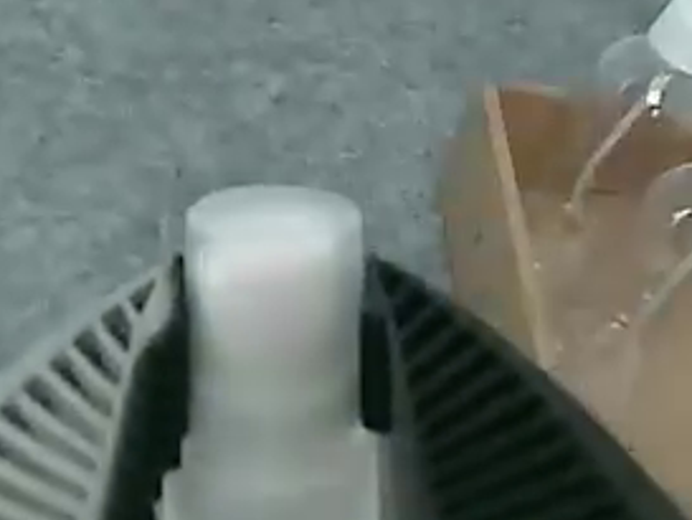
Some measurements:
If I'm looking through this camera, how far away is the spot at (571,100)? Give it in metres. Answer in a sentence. The camera is separated from the spot at (571,100) by 0.415 m.
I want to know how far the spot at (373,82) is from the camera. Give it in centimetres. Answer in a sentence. The distance from the camera to the spot at (373,82) is 47.8 cm.
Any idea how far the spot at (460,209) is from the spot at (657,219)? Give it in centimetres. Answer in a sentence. The spot at (460,209) and the spot at (657,219) are 9.5 cm apart.
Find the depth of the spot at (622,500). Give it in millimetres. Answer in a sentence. The spot at (622,500) sits 93 mm from the camera.
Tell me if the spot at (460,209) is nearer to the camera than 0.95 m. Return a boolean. True
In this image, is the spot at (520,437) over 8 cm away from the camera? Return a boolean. True
